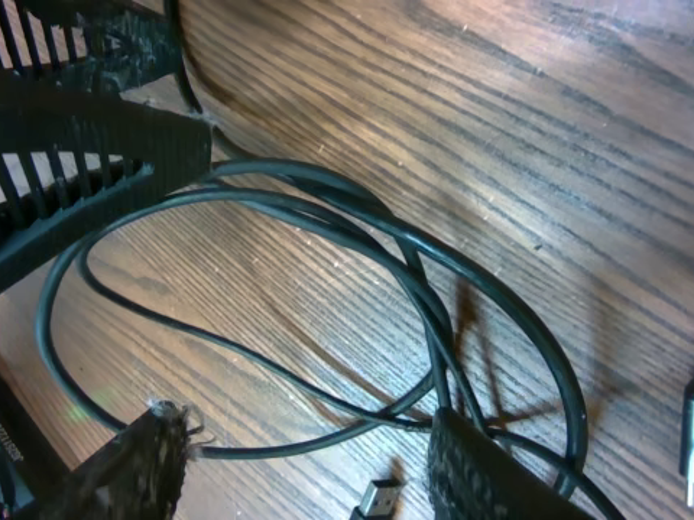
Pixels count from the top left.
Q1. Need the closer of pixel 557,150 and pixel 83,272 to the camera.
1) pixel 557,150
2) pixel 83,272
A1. 1)

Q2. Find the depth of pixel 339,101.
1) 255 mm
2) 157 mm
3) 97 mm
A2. 2)

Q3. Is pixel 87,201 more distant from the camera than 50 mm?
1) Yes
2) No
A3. 1)

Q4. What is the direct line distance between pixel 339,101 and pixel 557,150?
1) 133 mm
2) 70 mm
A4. 2)

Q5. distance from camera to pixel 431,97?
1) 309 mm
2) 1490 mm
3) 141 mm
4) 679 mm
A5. 3)

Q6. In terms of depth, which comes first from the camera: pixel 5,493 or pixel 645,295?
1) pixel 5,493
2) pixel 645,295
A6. 2)

